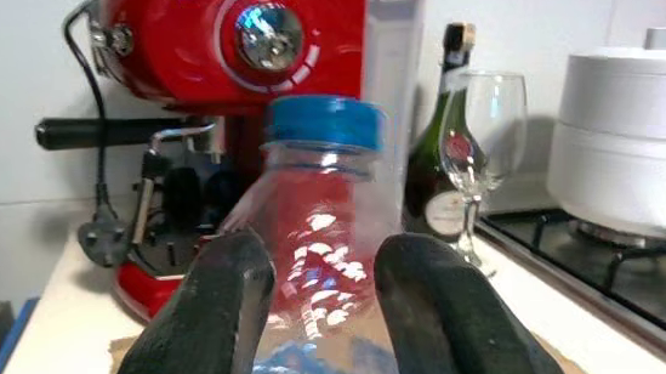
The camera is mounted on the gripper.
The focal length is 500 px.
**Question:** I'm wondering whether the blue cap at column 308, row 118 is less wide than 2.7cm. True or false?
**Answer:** true

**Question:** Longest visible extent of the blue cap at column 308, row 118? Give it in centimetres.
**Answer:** approx. 3.1cm

